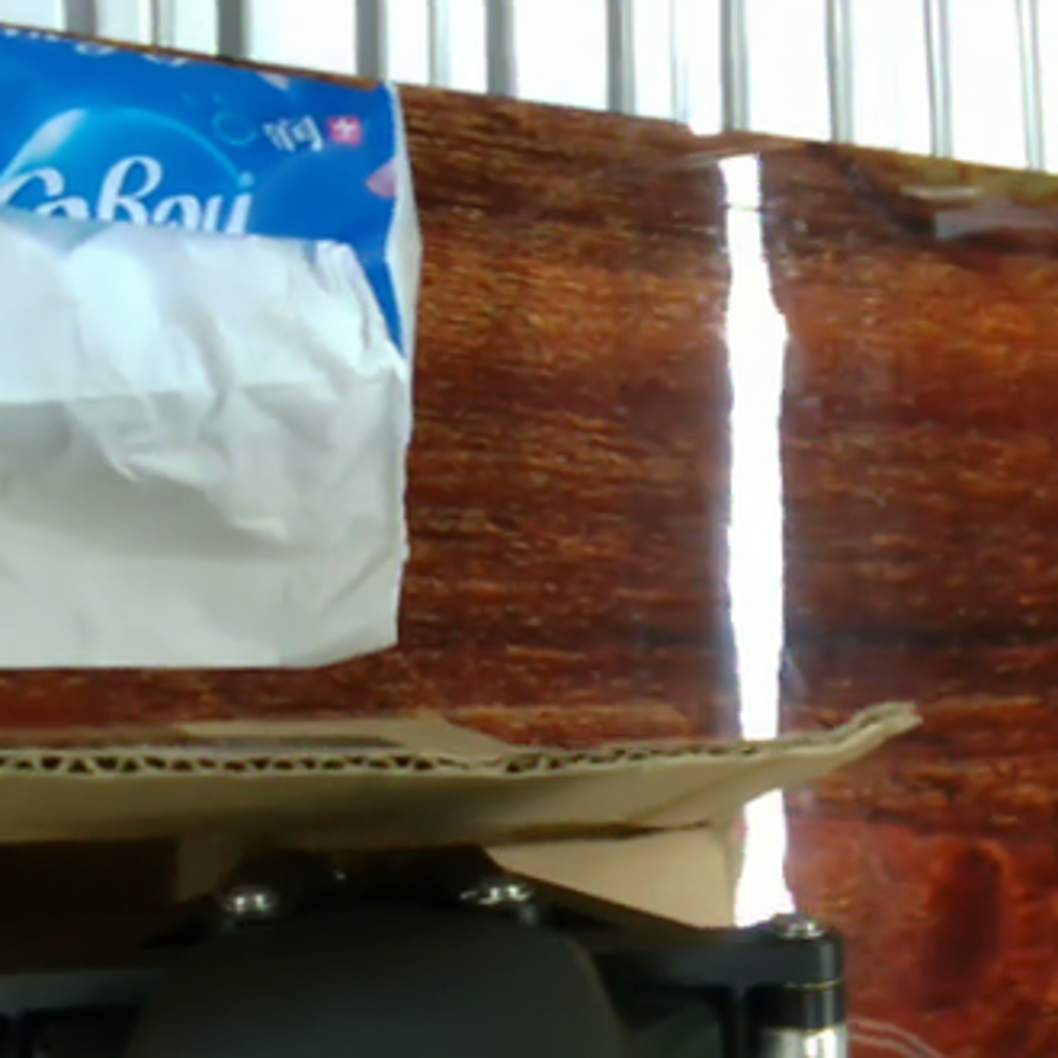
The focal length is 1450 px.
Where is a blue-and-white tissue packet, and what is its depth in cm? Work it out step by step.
Location: (97, 235)
Endpoints: (77, 666), (106, 45)
Size in the image = √((106 - 77)² + (666 - 45)²) = 622 px
Physical size ≈ 15.1 cm
Distance from the camera = focal length · physical size / size in the image = 1450 · 15.1 / 622 = 35.2 cm
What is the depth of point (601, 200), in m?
0.43
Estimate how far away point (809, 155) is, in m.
0.46
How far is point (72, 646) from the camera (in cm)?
36.5
